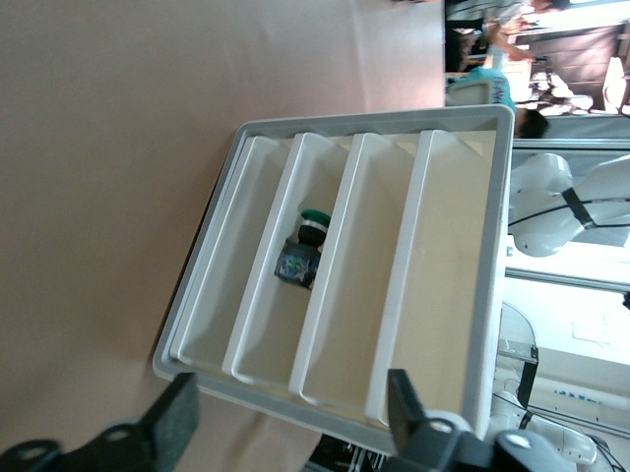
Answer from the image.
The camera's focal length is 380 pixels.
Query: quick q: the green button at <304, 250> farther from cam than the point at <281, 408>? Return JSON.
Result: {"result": true}
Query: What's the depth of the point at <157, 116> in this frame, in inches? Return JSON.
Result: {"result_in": 13.6}
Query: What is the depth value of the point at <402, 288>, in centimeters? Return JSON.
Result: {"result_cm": 29.8}
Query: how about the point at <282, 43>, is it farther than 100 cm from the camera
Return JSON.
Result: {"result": false}
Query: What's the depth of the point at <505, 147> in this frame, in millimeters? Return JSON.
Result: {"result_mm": 308}
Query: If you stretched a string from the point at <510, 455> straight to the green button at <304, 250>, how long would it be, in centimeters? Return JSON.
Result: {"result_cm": 29.6}
